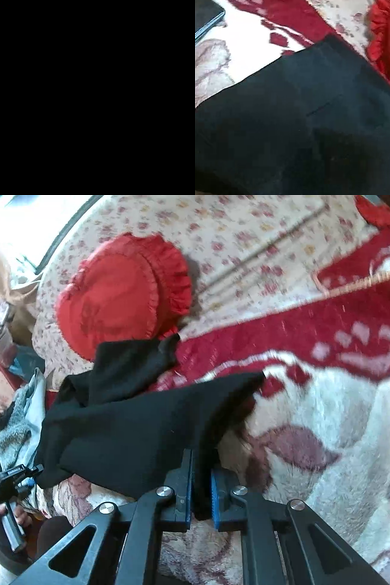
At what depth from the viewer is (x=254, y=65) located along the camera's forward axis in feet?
0.64

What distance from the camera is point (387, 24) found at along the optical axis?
0.38 metres

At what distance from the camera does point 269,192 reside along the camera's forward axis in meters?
0.10

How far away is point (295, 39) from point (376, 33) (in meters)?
0.23

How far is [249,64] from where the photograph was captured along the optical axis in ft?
0.63

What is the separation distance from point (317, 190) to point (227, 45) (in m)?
0.14

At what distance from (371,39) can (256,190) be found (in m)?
0.41

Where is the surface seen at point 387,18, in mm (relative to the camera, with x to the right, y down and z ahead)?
(172, -150, 381)

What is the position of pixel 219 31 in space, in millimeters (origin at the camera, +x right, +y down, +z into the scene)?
(-64, -62, 198)

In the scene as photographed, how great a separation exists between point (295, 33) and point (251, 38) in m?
0.07

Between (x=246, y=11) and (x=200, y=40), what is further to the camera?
(x=246, y=11)

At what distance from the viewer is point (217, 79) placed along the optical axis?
0.17 metres

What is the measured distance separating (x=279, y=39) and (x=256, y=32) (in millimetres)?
26

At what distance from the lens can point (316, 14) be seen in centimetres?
33.0

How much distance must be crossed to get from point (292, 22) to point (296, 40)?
4.4cm

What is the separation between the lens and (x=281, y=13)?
0.28 metres

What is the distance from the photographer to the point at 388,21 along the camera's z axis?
0.37 metres

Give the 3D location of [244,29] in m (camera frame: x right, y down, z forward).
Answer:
(-0.045, -0.070, 0.221)

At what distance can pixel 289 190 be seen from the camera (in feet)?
0.36
